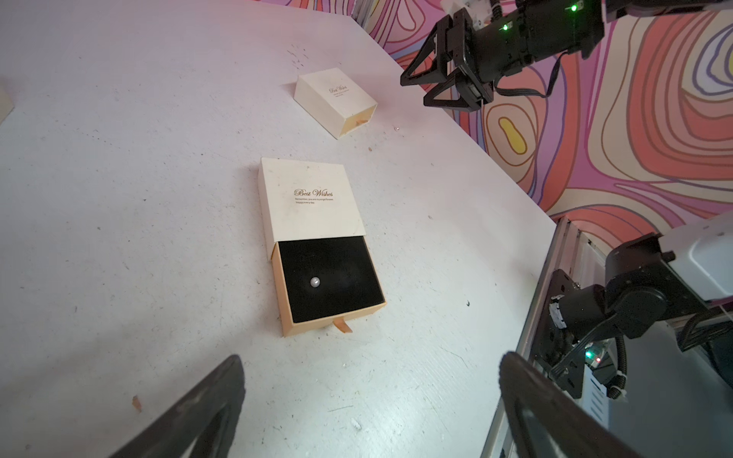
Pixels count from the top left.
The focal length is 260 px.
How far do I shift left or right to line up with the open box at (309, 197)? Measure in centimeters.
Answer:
Roughly 5.8cm left.
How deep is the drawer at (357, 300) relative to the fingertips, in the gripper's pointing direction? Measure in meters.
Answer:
Roughly 0.113m.
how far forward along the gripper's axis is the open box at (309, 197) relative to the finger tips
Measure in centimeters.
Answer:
About 17.7cm along the axis.
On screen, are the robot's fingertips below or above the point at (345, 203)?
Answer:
In the picture, the robot's fingertips are below the point at (345, 203).
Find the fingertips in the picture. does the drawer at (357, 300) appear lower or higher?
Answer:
In the picture, the drawer at (357, 300) appears higher than the fingertips.
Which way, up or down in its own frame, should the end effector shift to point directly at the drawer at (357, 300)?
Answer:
Move the gripper down.
